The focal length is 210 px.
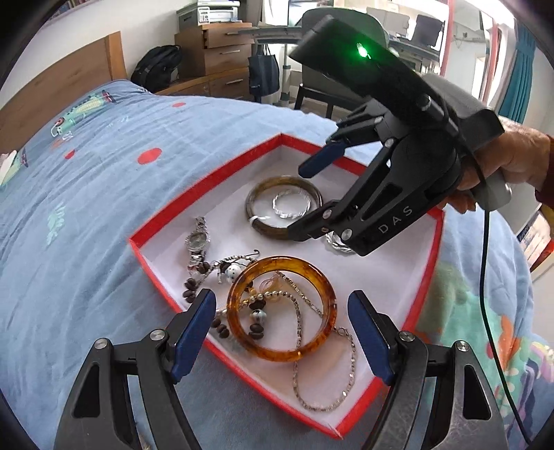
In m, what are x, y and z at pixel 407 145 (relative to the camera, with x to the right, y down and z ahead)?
(0.071, -0.051, 0.097)

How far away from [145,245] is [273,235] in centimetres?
11.6

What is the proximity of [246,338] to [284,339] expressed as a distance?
2.7 centimetres

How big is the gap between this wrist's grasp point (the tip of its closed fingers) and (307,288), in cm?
3.5

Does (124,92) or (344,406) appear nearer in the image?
(344,406)

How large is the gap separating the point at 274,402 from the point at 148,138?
1.447 ft

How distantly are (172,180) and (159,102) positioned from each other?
1.715 ft

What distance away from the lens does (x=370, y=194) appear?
12.1 centimetres

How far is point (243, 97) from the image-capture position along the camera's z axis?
57.78 inches

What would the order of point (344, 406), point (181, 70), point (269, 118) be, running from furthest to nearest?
point (181, 70) → point (269, 118) → point (344, 406)

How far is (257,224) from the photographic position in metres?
0.19

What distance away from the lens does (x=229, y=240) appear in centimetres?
18.6

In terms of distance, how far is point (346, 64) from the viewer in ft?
0.21

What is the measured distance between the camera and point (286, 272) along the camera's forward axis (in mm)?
165

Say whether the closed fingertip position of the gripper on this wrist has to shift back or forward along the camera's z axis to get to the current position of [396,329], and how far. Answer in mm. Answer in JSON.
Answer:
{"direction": "back", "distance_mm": 57}

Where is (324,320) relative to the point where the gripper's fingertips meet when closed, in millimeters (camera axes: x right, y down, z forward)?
(30, 23, 5)

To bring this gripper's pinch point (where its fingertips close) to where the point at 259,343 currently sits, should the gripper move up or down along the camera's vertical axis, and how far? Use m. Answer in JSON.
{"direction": "down", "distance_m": 0.039}

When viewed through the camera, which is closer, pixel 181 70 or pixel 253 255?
pixel 253 255

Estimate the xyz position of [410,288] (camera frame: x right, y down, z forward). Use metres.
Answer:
(0.111, 0.045, 0.155)

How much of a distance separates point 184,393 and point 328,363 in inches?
3.95

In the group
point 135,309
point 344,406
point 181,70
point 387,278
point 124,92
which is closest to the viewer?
point 344,406

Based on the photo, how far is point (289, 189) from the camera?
223 millimetres

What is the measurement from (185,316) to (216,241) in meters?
0.11

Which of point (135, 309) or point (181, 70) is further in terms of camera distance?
point (181, 70)

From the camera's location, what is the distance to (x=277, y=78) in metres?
1.32

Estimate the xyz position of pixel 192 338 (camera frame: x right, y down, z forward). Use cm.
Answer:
(-3.7, 4.3, 7.6)

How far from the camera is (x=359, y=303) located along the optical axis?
96mm
